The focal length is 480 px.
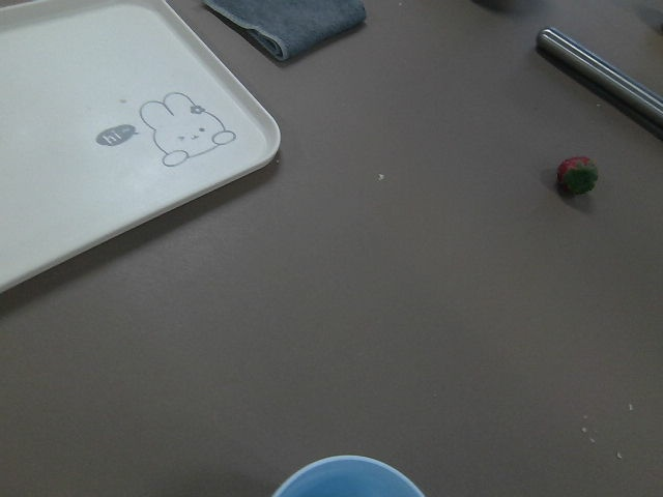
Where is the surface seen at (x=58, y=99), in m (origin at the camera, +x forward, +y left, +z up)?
(0.350, 0.199, 0.110)

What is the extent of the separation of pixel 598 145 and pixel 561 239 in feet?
0.461

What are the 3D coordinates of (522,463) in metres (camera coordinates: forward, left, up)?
(0.293, -0.116, -0.129)

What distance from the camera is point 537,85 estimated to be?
49.7cm

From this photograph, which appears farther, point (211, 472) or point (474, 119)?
point (474, 119)

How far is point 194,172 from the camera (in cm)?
34.4

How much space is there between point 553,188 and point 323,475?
0.334 m

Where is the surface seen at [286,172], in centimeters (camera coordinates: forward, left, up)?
(36.6, 3.5, 6.0)

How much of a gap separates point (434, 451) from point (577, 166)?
0.268 meters

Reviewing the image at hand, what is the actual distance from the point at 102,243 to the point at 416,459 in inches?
9.14

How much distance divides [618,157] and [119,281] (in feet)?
1.497

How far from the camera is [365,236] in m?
0.352

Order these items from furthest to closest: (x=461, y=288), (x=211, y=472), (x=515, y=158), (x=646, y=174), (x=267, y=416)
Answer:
(x=646, y=174), (x=515, y=158), (x=461, y=288), (x=267, y=416), (x=211, y=472)

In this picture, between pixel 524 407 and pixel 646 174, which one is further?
pixel 646 174

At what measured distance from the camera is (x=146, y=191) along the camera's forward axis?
12.91 inches

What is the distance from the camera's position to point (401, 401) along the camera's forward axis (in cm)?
29.5

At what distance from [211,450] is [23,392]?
0.103 meters

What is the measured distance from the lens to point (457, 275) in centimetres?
35.3

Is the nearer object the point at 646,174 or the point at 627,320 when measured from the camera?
the point at 627,320

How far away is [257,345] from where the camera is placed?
0.293 metres

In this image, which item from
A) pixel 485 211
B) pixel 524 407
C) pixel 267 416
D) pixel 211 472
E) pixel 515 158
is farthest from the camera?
pixel 515 158

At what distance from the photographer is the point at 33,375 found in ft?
0.843

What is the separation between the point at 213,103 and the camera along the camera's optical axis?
382mm
